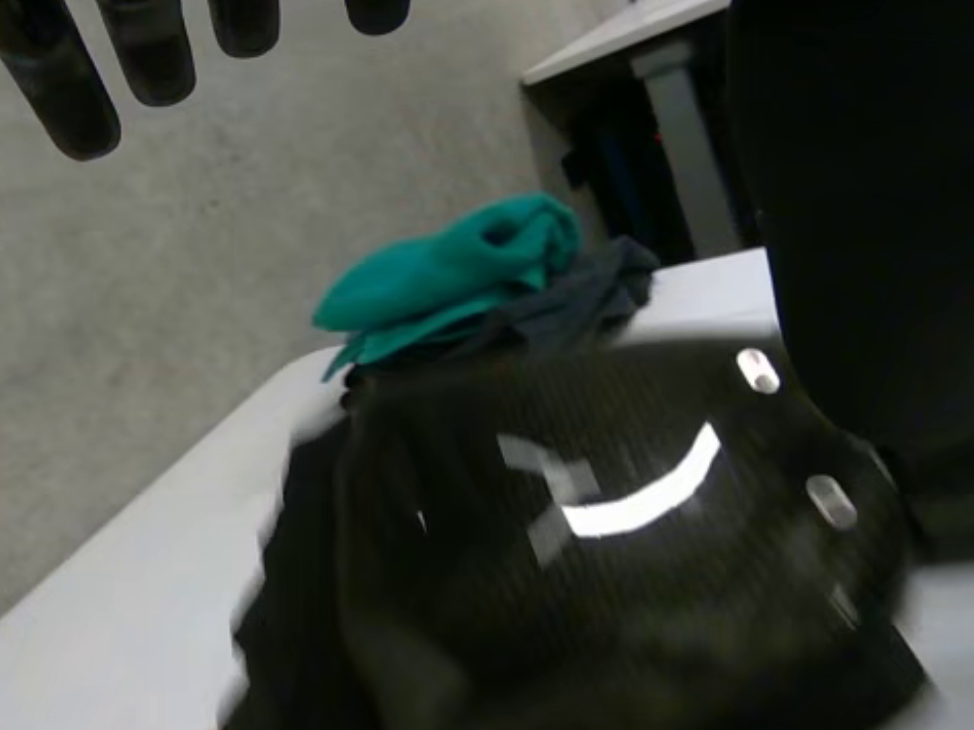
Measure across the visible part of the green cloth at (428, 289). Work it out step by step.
Actual size ≈ 21.9 cm
Opposite edges: (330, 329), (578, 230)
Size in pixels = √((578 − 330)² + (329 − 230)²) = 267 px
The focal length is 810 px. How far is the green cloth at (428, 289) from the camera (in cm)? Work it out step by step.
Depth = focal length × actual size / size in pixels = 810 × 21.9 / 267 = 66.4 cm
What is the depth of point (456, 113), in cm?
144.3
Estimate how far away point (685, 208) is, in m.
1.753
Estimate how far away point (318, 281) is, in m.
1.062
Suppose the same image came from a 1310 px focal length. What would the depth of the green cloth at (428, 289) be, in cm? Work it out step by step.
Depth = focal length × actual size / size in pixels = 1310 × 21.9 / 267 = 107.4 cm
